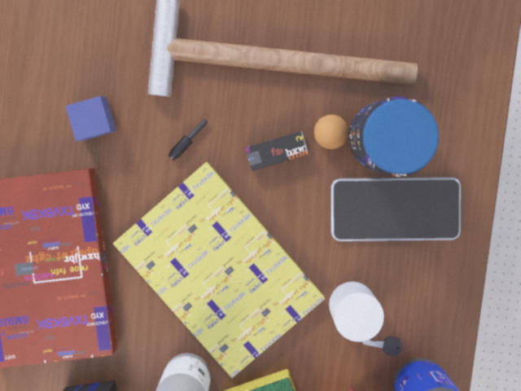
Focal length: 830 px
range to pixel (x=256, y=121) ... 98.8 cm
the box at (x=276, y=151) z distance from camera ... 96.9 cm
line length the cylinder at (x=356, y=311) to the box at (x=276, y=151) ... 20.5 cm
true distance the cube at (x=90, y=118) to the plug at (x=186, y=142) ... 11.3 cm
the cylinder at (x=356, y=311) depth ... 93.3 cm
depth of pixel (x=184, y=373) ... 92.3 cm
